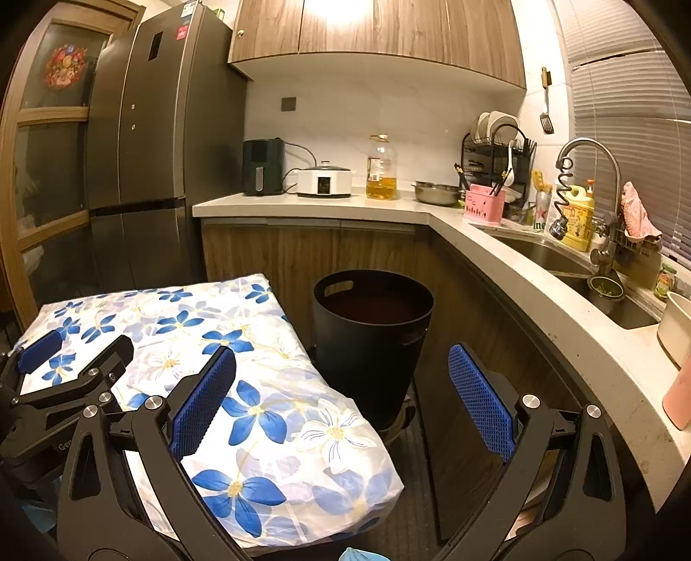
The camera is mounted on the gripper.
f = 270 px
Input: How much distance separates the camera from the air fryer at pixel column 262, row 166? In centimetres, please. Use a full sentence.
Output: From the viewpoint of this photo, the air fryer at pixel column 262, row 166 is 119.2 centimetres away.
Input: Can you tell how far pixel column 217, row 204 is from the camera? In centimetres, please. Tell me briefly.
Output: Pixel column 217, row 204 is at a depth of 96.7 centimetres.
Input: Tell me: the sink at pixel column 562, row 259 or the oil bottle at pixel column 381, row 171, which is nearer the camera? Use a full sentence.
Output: In the comparison between the sink at pixel column 562, row 259 and the oil bottle at pixel column 381, row 171, the closer to the camera is the sink.
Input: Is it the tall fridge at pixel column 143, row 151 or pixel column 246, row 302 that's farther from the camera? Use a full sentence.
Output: As for the tall fridge at pixel column 143, row 151 and pixel column 246, row 302, the farther away is the tall fridge at pixel column 143, row 151.
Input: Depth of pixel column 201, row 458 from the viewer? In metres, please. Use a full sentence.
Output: In camera coordinates, pixel column 201, row 458 has a depth of 0.218 metres.
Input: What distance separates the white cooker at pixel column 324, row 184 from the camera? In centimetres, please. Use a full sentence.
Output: The depth of the white cooker at pixel column 324, row 184 is 115.2 centimetres.
